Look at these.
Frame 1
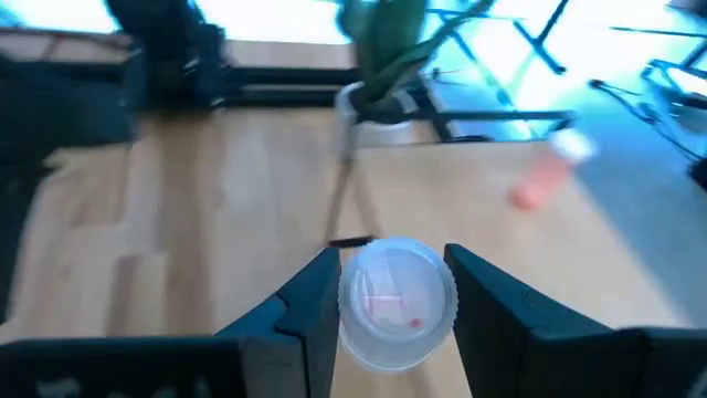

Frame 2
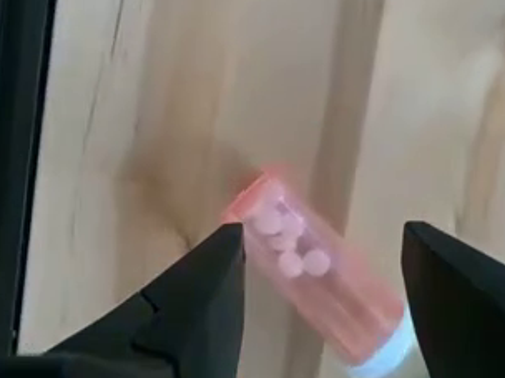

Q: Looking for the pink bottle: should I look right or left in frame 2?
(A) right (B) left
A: A
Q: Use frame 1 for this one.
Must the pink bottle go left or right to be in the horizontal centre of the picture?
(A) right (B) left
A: B
